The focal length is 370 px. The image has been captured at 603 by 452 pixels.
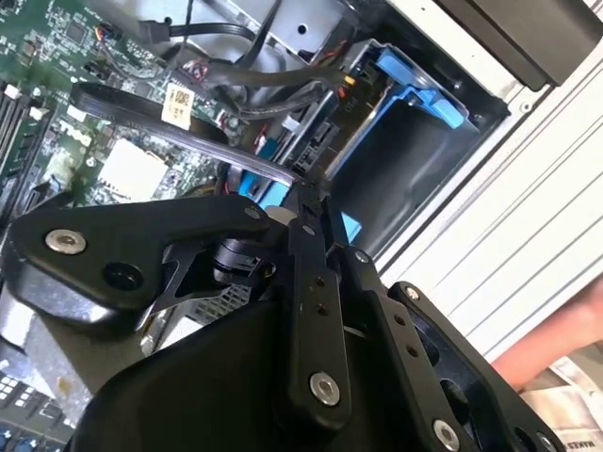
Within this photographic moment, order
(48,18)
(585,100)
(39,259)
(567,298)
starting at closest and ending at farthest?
(39,259)
(48,18)
(585,100)
(567,298)

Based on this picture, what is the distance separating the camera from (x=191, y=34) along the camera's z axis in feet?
0.85

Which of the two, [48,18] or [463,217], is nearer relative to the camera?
[48,18]

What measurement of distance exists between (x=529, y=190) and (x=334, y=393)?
1.192 feet

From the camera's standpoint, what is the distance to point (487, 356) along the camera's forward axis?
0.44 metres

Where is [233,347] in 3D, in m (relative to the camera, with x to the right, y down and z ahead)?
(-0.013, 0.024, 0.073)

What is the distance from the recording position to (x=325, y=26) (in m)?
0.21

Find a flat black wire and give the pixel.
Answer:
[132, 103]

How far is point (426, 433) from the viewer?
63 millimetres

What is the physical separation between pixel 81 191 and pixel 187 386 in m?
0.32

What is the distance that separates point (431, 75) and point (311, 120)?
2.29 inches

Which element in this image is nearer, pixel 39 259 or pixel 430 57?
pixel 39 259

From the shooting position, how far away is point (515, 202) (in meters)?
0.36

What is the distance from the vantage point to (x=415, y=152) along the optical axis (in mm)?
232

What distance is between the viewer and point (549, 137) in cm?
33.1

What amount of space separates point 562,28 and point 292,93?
0.427 ft

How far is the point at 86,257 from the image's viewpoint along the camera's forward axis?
0.223ft

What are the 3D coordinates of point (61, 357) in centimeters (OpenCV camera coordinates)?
(-4.0, 2.2, 6.2)
